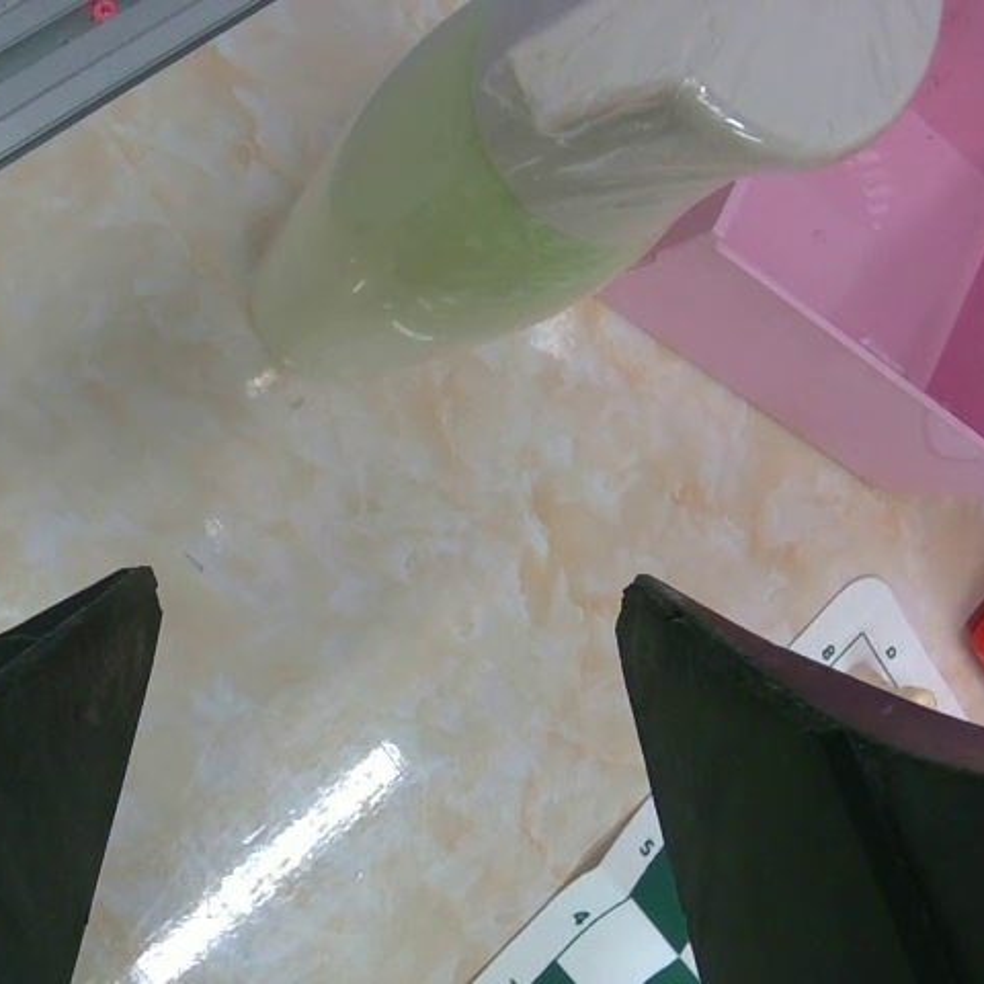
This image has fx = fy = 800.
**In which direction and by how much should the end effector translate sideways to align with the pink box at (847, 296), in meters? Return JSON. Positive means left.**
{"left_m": -0.190}

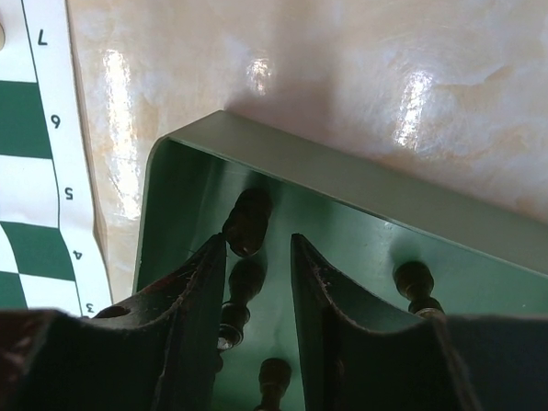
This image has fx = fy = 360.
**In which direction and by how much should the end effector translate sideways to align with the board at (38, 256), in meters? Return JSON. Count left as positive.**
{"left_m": 0.127}

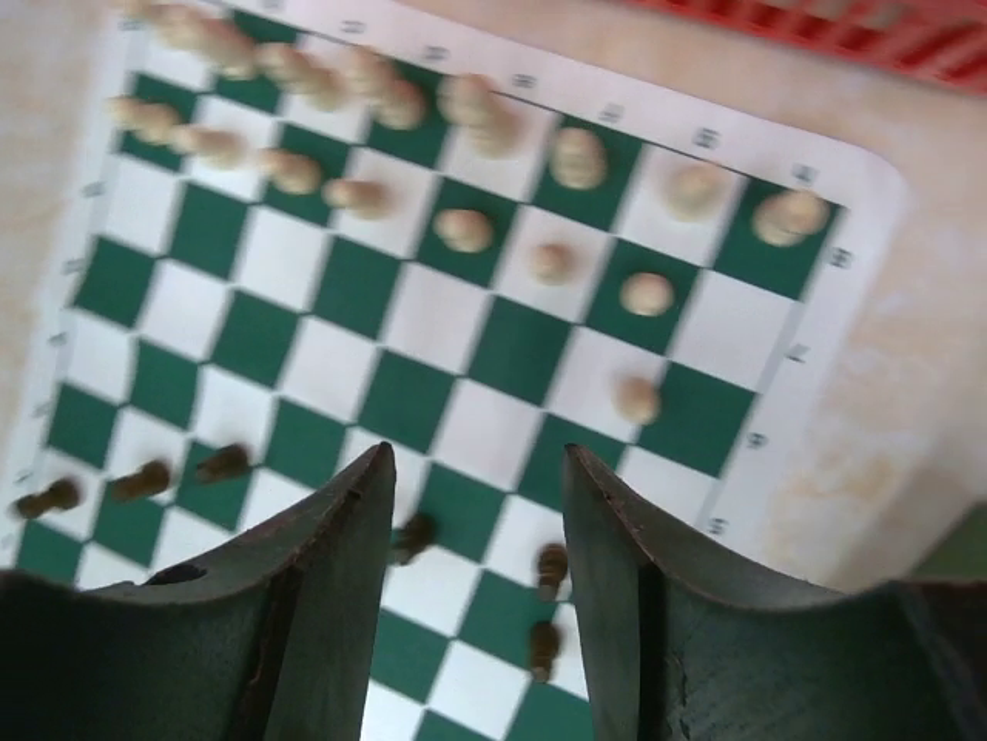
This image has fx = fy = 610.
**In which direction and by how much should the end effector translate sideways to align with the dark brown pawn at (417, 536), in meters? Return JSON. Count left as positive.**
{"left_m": 0.028}

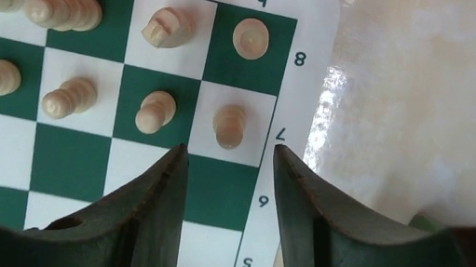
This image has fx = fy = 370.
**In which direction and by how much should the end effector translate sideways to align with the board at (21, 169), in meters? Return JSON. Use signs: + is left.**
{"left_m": 0.105}

